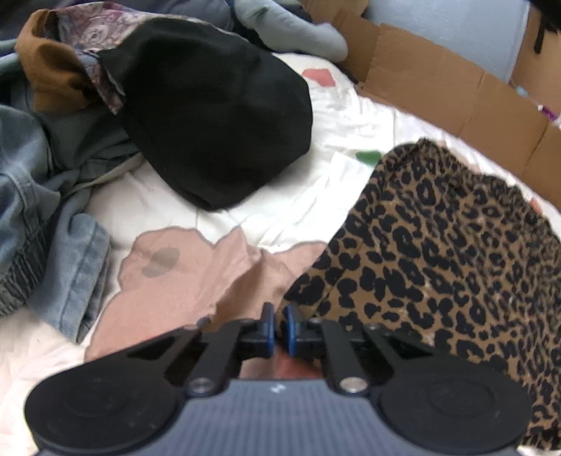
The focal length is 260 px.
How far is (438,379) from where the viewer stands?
54mm

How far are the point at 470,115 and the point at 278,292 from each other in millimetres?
647

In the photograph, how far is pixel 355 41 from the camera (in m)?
0.49

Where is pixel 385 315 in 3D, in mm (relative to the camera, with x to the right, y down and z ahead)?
(74, 49, 165)

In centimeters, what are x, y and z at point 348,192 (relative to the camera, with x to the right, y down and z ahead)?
(6.6, -4.9, 23.8)

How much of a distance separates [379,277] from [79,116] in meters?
0.28

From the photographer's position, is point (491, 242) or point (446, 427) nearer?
point (446, 427)

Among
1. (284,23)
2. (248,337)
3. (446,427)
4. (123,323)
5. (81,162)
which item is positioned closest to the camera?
(446,427)

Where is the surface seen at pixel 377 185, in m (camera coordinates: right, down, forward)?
(0.093, -0.056, 0.230)

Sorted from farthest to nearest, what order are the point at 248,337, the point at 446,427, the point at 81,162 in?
the point at 81,162
the point at 248,337
the point at 446,427

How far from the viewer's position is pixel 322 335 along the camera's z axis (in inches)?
3.85

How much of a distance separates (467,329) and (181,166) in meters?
0.26

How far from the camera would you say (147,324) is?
0.14 metres

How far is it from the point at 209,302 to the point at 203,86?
0.17m

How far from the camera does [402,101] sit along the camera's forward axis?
560 mm

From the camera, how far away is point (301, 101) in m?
0.24

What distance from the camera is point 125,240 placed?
0.18 m

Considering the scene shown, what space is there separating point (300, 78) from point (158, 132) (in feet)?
0.57

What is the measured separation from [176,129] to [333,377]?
203mm

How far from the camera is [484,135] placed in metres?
0.45

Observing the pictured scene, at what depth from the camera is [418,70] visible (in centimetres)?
48.1

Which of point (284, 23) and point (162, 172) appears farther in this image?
point (284, 23)

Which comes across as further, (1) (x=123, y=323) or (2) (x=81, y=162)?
(2) (x=81, y=162)
